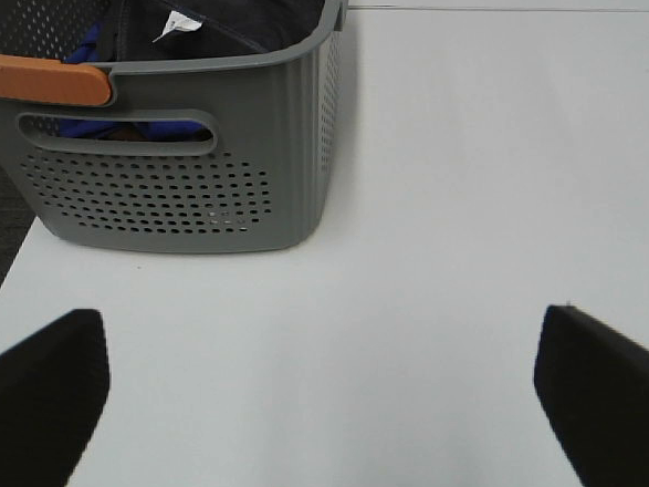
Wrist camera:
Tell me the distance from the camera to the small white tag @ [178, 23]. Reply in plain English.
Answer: Somewhere near 44.0 centimetres.
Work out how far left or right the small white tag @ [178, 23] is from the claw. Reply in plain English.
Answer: Roughly 11.1 centimetres to the left for the small white tag @ [178, 23].
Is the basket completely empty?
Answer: No, it has fabric in it.
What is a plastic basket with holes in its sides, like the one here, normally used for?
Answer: It is normally used for holding or carrying things such as laundry.
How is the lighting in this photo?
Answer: The scene is evenly and brightly lit, with only soft shadows on the white surface.
